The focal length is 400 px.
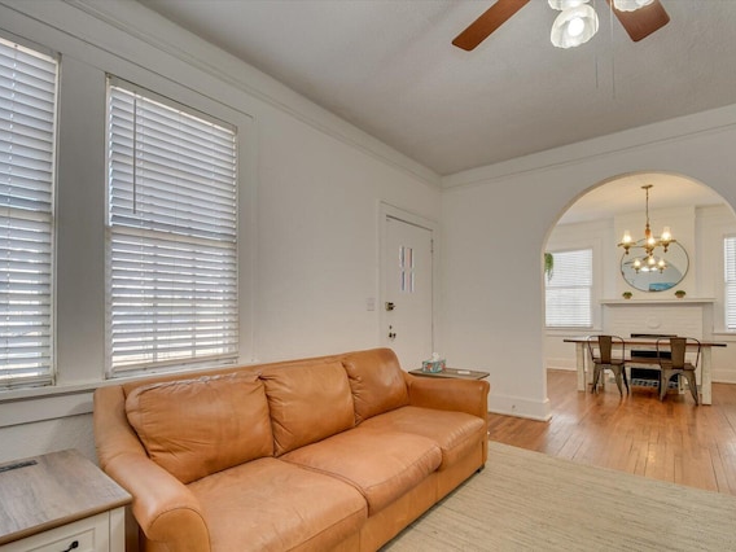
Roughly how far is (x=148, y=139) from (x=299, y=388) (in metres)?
1.68

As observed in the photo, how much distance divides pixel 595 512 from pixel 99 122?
356 cm

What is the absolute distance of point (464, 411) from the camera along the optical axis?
2.92 m

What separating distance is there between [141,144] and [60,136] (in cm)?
38

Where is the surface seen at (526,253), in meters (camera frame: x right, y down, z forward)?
(1.80, -0.26, 4.42)

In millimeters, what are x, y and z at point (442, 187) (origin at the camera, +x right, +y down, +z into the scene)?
(979, -1156, 5154)

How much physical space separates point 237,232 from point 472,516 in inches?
91.3

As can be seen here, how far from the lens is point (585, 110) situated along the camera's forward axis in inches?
136

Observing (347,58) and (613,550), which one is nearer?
(613,550)

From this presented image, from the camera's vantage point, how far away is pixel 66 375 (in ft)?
6.48

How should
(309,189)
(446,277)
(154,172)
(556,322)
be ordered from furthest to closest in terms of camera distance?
(556,322) > (446,277) > (309,189) > (154,172)

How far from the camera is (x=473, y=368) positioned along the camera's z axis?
4.79m

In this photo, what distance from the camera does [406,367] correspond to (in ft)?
14.2

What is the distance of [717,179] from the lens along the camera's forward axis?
3386 mm

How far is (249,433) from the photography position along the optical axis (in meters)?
2.06

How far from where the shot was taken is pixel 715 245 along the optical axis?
628 cm

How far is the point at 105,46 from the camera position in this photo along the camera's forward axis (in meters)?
2.16

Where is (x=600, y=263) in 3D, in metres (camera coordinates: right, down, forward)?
(4.40, -0.24, 7.34)

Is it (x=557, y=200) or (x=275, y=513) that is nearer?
(x=275, y=513)

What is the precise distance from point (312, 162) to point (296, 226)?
0.59 meters

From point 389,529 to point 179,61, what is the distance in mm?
2908

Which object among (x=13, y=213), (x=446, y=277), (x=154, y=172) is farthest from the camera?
(x=446, y=277)

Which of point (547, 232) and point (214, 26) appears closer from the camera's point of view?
point (214, 26)
